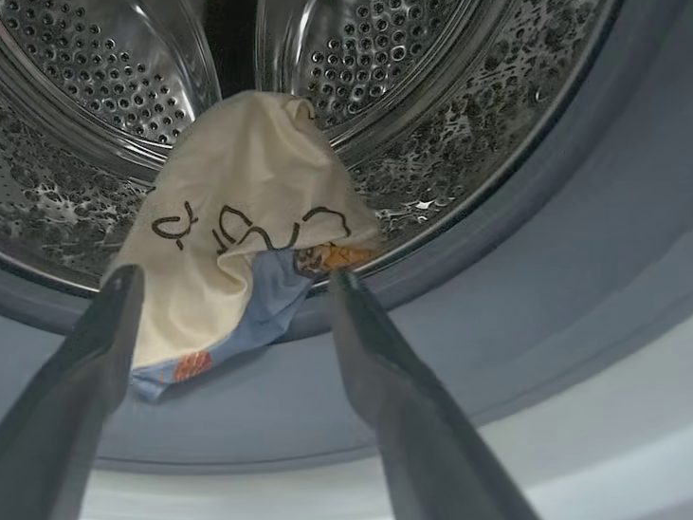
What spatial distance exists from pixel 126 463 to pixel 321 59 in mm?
372

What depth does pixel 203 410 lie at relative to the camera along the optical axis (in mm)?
190

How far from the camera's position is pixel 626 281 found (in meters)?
0.13

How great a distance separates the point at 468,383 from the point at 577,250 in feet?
0.17

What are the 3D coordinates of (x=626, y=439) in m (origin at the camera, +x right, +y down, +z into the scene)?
(0.101, 0.065, 0.193)

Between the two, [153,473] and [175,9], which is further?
[175,9]

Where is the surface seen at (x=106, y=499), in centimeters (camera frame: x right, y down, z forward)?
(-11.9, 12.1, 22.0)

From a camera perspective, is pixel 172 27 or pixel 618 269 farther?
pixel 172 27

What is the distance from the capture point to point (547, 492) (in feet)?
0.70

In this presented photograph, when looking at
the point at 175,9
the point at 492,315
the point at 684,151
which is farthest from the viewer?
the point at 175,9

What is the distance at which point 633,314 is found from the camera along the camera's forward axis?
0.14m

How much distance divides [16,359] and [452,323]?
18.0 cm

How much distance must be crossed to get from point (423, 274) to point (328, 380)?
0.06 m

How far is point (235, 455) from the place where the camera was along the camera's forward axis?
0.19m

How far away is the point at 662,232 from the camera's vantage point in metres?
0.12

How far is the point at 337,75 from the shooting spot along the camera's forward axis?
434 mm

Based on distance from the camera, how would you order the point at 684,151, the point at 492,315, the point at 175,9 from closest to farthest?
1. the point at 684,151
2. the point at 492,315
3. the point at 175,9

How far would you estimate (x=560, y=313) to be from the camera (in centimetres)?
14.4

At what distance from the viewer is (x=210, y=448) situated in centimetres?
19.2

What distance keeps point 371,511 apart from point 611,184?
0.18 metres

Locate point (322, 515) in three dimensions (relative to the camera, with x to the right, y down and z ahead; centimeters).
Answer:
(-1.3, 12.7, 23.9)
